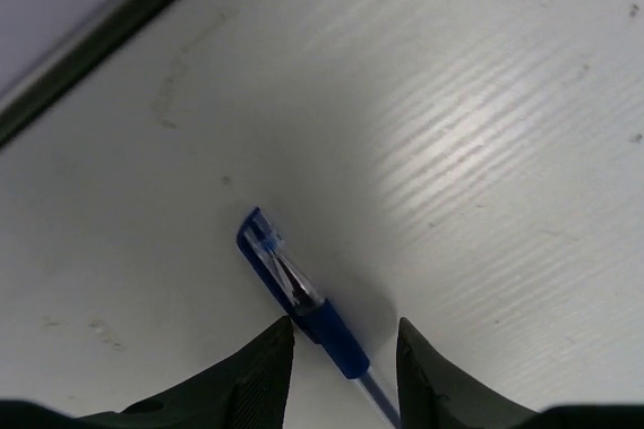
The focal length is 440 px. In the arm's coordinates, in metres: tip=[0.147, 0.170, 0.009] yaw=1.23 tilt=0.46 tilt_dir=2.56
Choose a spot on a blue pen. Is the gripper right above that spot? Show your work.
Blue pen: at (311, 310)
Going straight down, the gripper lands at: (342, 326)
Offset right in the picture: about -0.010 m
Offset up in the picture: about 0.007 m
Picture right, in the arm's axes = (cos(yaw), sin(yaw)) = (cos(1.23), sin(1.23)) = (0.334, 0.942)
Picture up, in the arm's axes = (-sin(yaw), cos(yaw)) = (-0.942, 0.334)
Move = offset right * picture right + offset up * picture up = -0.010 * (0.334, 0.942) + 0.007 * (-0.942, 0.334) = (-0.010, -0.007) m
Goal = tip + move = (0.147, 0.170) + (-0.010, -0.007) = (0.137, 0.163) m
Distance to move = sqrt((-0.010)^2 + (-0.007)^2) = 0.012 m
Lined up (within 0.02 m)? 0.012 < 0.02, so yes
